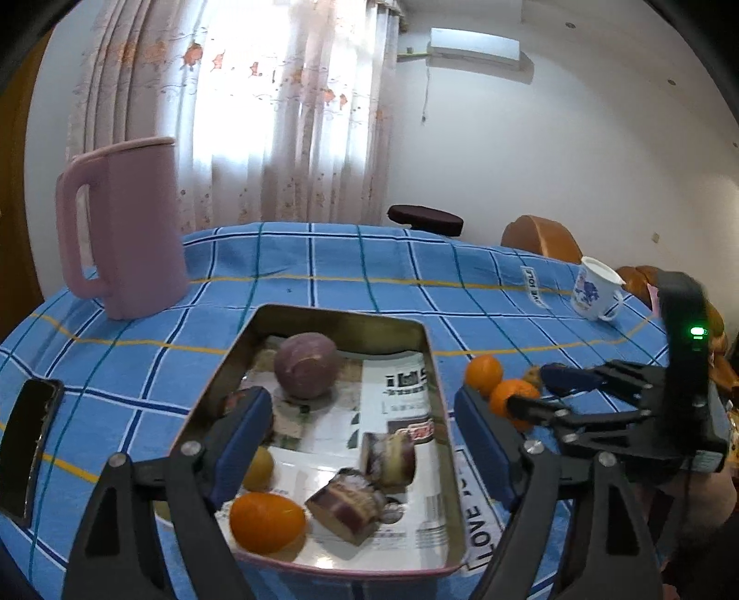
(1) From the camera's point of view, is the spot at pixel [354, 393] more than 15 inches away?
A) Yes
B) No
Solution: B)
(2) In this photo, does the spot at pixel [340, 231] lie less than 40 inches from the point the shot was taken from?
A) No
B) Yes
Solution: B)
(3) What's the range from the camera to the spot at pixel [499, 519]?
A) 5 inches
B) 11 inches
Solution: A)
